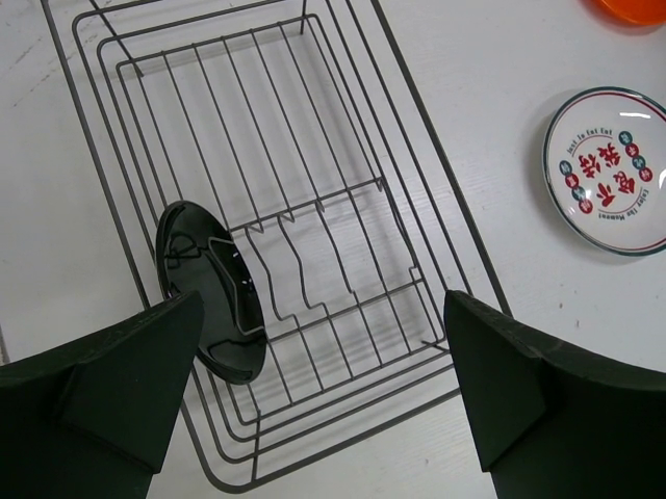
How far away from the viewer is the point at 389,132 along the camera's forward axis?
442mm

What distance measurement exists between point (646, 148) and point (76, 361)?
60.7cm

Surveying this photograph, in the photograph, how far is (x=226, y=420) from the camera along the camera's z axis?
375 mm

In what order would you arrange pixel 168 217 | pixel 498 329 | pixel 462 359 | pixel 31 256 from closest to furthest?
pixel 498 329
pixel 462 359
pixel 168 217
pixel 31 256

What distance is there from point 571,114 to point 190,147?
425 mm

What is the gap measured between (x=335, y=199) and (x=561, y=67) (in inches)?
12.95

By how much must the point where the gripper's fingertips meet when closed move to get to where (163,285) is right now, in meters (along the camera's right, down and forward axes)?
(-0.103, 0.003, 0.107)

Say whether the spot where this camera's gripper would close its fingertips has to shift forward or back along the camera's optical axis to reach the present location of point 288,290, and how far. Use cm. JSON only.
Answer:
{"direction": "forward", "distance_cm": 25.2}

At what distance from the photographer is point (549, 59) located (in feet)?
1.598

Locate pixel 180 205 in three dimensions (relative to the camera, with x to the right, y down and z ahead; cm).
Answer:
(-11.4, -3.7, 29.8)

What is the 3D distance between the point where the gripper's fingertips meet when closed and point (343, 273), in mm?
261

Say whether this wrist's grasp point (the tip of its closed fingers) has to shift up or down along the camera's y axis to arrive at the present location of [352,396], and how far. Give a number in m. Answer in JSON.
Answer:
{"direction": "down", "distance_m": 0.116}

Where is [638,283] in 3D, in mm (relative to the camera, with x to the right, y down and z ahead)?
(345, 32, 460)

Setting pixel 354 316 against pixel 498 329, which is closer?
pixel 498 329

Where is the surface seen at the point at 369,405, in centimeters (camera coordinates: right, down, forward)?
(3.0, 13.5, 36.5)

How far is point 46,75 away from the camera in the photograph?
397 mm

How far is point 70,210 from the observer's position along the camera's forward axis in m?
0.382

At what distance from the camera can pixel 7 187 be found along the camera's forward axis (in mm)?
377

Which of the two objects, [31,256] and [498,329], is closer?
[498,329]

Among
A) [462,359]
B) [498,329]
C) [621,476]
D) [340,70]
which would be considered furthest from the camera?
[340,70]

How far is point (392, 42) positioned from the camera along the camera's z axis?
0.458 metres

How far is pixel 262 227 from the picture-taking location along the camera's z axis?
404 mm

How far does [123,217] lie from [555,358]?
1.304 ft

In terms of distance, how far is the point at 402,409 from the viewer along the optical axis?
402 mm

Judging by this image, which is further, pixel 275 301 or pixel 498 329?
pixel 275 301

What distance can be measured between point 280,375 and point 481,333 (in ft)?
0.993

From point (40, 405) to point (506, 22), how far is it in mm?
577
